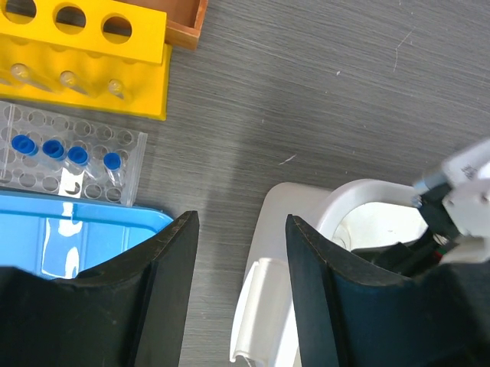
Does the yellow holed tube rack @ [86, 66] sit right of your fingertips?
no

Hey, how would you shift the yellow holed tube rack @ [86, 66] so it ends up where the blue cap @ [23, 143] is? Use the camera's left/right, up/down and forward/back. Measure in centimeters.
2 left, 8 down and 6 back

